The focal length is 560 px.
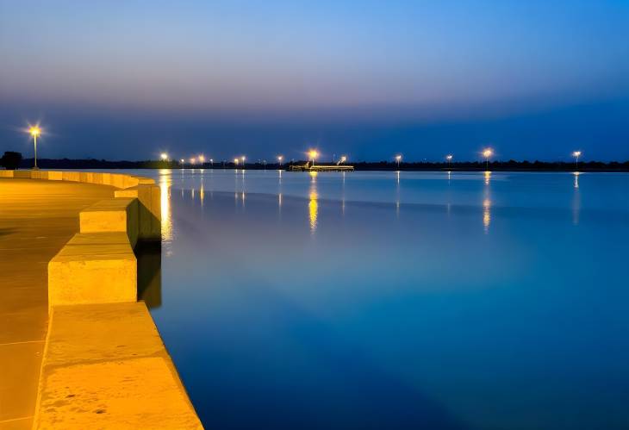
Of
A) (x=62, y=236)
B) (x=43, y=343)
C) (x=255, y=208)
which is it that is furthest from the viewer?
(x=255, y=208)

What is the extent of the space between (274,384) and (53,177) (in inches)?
2142

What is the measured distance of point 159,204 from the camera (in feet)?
60.4

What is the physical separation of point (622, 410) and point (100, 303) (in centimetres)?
703

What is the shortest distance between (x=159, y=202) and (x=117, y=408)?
15.8 metres

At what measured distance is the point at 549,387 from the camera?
8.58 meters

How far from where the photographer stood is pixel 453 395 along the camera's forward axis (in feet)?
27.2

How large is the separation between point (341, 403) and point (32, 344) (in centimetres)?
420

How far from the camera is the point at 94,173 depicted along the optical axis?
47.8m

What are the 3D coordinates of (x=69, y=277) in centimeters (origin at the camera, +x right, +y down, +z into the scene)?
(-255, 64, 582)

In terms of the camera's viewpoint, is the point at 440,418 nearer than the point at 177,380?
No

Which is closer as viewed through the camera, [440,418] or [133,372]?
[133,372]

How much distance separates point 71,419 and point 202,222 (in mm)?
28382

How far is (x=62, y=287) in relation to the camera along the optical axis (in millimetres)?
5809

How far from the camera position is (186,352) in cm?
997

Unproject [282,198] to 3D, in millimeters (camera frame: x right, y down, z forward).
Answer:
(-3108, -1575, 53938)

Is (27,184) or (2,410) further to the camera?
(27,184)

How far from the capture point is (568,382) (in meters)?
8.83

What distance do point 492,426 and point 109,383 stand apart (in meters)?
5.56

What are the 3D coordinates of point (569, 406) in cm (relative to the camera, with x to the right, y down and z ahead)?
(360, 271, 793)

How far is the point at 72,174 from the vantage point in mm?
54062

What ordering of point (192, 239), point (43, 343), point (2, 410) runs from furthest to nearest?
point (192, 239)
point (43, 343)
point (2, 410)

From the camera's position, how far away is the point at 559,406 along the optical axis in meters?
7.92
